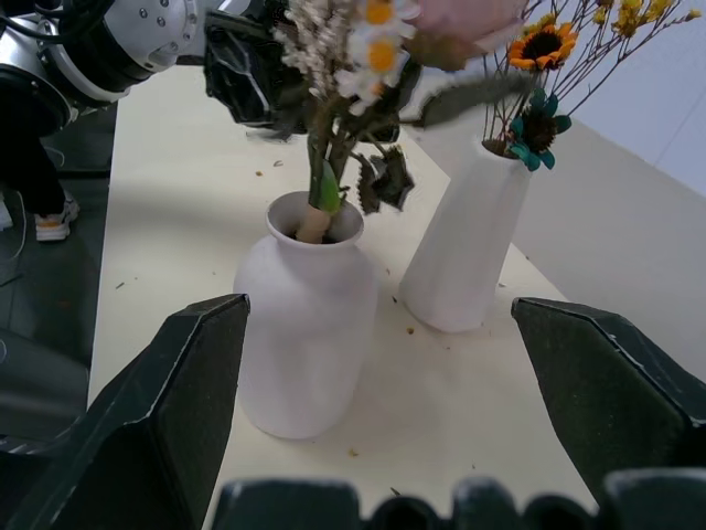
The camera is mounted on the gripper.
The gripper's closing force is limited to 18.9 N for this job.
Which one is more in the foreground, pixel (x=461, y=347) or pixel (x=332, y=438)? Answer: pixel (x=332, y=438)
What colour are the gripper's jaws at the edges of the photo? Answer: The gripper's jaws are black.
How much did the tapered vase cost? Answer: I can't tell what the tapered vase cost from a photo.
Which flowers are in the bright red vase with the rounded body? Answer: The vase with the rounded body isn't bright red; it is whitish, and it holds a mix that includes daisy-like blooms.
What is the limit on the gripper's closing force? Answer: 18.9 N
